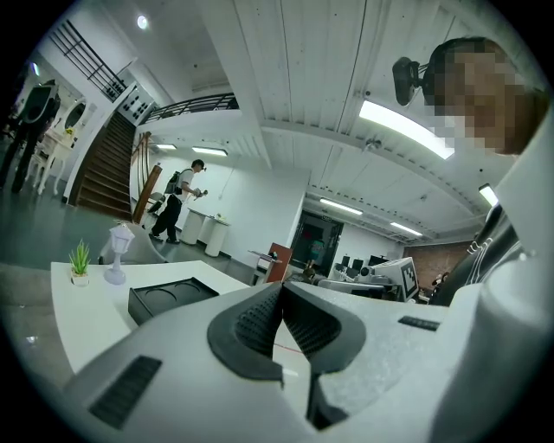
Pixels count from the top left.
Would you say pixel (168, 171) is behind pixel (294, 147), depth-wise, from the camera's view? True or false? -> True
i need the depth for pixel (320, 161) -> Roughly 2.53 metres
camera to pixel (177, 123) distance pls -> Roughly 2.35 metres
Which has more distance from the camera: pixel (203, 202) or pixel (297, 100)? -> Pixel (203, 202)
